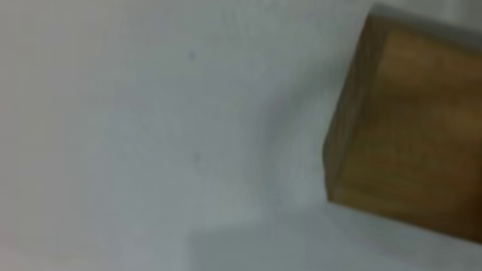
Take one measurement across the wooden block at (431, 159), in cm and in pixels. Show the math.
True size: about 3.1 cm
Edge pixels: (410, 223), (469, 49)
Apparent size = sqrt((469 - 410)^2 + (223 - 49)^2) = 184 px
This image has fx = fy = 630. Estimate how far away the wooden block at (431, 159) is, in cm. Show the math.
Distance = focal length * true size / apparent size = 630 * 3.1 / 184 = 10.6 cm
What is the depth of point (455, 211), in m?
0.104
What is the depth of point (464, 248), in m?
0.149
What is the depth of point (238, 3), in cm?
13.4
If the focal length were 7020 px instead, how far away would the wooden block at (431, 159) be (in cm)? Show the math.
Distance = focal length * true size / apparent size = 7020 * 3.1 / 184 = 118.3 cm
